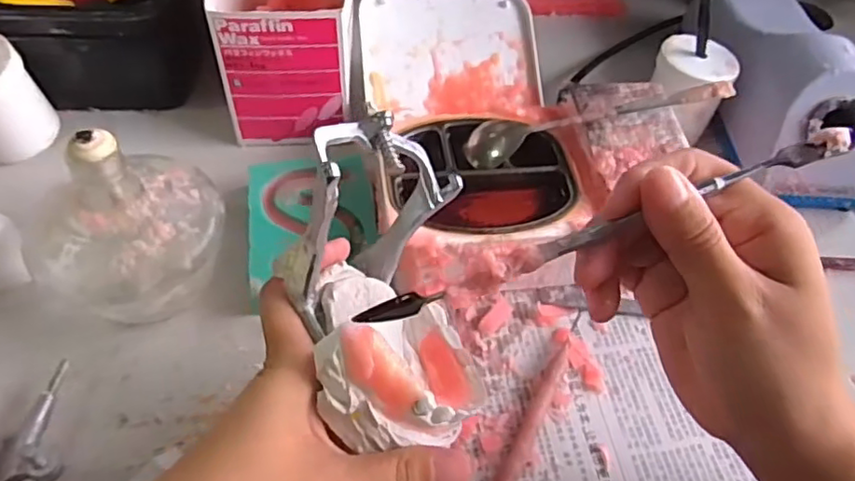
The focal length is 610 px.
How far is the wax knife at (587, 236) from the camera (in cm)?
22.3
